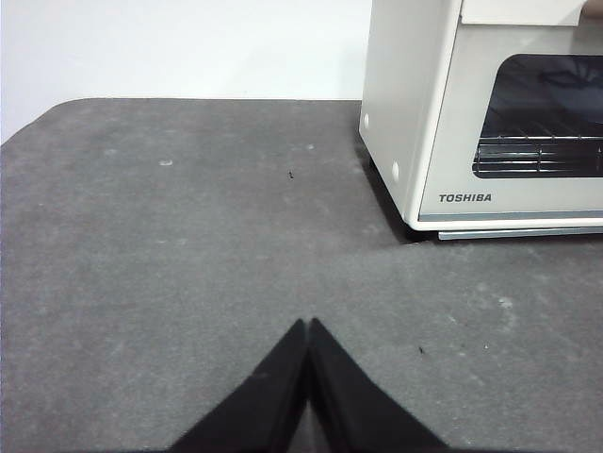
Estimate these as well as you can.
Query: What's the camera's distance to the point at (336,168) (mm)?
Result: about 497 mm
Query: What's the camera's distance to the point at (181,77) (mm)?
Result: about 680 mm
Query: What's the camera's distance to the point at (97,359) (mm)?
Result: about 260 mm
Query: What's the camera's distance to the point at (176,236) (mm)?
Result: about 371 mm
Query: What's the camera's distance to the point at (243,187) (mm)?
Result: about 451 mm
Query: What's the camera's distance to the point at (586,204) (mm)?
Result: about 350 mm
